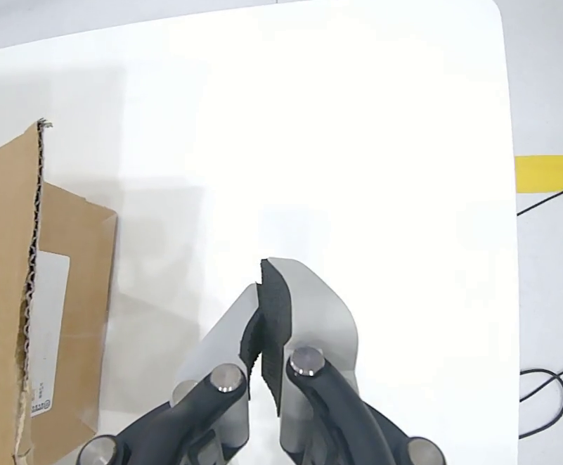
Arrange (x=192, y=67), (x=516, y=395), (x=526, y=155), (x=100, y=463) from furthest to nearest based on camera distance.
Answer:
(x=526, y=155) → (x=192, y=67) → (x=516, y=395) → (x=100, y=463)

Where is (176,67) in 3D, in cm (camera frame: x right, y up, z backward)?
(-11.3, 17.3, -37.7)

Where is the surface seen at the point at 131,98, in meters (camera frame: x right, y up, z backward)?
(-0.164, 0.141, -0.379)

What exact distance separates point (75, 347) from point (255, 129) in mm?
266

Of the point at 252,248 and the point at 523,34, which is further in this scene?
the point at 523,34

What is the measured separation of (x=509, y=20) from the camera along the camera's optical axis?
3.143 ft

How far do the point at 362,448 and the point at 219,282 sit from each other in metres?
0.284

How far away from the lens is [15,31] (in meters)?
1.159

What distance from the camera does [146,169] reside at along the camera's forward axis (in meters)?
0.366

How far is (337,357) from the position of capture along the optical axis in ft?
0.295

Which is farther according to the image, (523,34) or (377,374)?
(523,34)

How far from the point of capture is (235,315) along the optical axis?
0.111 metres

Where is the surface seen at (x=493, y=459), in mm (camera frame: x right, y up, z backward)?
(188, -202, -280)

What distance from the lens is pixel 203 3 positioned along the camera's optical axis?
1103 millimetres

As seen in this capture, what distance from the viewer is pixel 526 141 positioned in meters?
0.874

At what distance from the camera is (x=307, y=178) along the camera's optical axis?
1.117 ft

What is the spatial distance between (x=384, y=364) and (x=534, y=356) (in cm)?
71.8

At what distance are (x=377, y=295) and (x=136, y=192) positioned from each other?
10.58 inches

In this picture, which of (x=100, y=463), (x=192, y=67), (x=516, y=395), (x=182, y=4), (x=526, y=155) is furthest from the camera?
(x=182, y=4)

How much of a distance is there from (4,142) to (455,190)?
1.610 ft

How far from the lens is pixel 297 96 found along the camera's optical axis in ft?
1.161

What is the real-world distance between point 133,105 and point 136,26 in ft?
0.308

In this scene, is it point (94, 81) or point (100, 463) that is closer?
point (100, 463)
